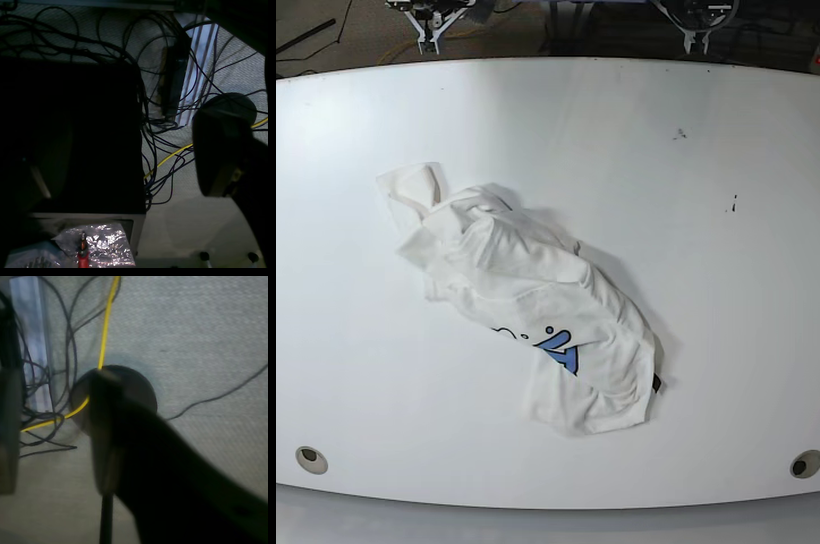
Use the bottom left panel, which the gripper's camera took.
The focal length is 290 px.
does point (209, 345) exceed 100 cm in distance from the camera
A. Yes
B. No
B
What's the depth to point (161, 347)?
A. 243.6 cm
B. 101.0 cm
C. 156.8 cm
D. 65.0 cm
D
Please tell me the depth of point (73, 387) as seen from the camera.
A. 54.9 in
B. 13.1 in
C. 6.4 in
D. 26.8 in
D
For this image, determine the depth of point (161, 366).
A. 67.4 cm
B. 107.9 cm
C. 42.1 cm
A
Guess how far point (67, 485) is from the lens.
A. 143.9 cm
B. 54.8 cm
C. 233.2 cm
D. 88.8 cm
D
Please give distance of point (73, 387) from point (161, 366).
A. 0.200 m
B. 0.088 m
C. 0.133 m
A
